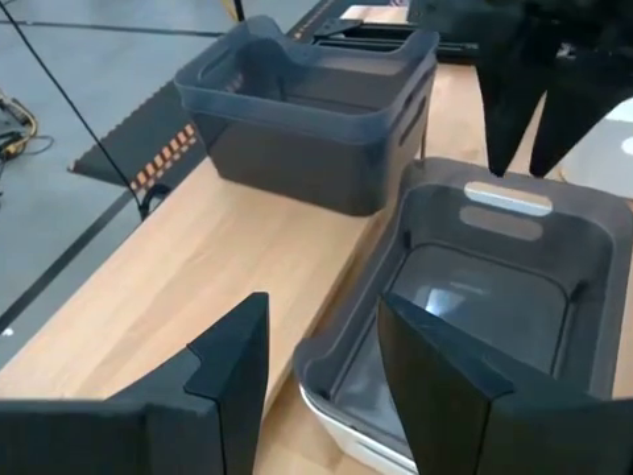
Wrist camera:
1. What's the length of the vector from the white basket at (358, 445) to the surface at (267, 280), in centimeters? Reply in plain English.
The segment joining the white basket at (358, 445) and the surface at (267, 280) has a length of 14.5 cm.
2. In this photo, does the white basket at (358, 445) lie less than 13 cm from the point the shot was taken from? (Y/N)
N
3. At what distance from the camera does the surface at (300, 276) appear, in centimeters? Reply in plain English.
In this image, the depth of the surface at (300, 276) is roughly 34.6 cm.
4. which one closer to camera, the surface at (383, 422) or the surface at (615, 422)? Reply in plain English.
The nearer to the camera, of the surface at (383, 422) and the surface at (615, 422), is the surface at (615, 422).
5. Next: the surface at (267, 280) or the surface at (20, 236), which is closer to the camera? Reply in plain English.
Of the surface at (267, 280) and the surface at (20, 236), nearest the camera position is the surface at (267, 280).
